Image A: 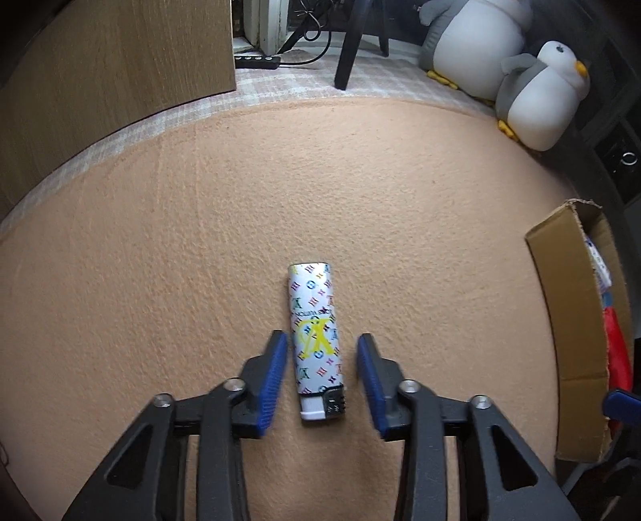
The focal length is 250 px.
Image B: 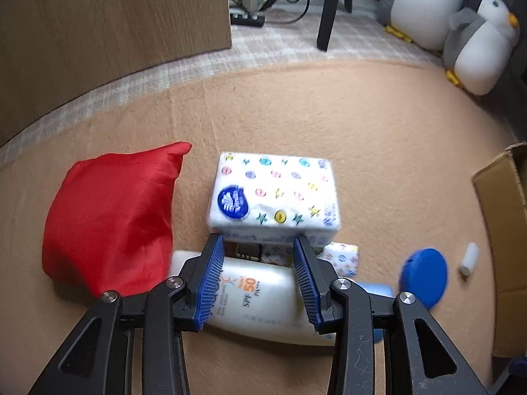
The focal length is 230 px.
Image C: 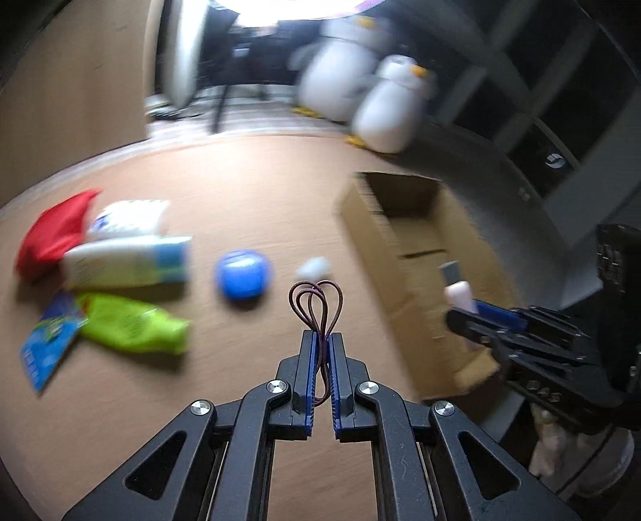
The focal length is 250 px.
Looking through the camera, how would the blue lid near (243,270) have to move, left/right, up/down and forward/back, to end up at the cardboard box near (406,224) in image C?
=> right 21.0 centimeters; up 7.0 centimeters; forward 12.9 centimeters
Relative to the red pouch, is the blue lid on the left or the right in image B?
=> right
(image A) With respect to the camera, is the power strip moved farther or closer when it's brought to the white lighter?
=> closer
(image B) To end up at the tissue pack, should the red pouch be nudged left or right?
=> right
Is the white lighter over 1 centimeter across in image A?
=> yes
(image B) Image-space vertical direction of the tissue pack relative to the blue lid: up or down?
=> up
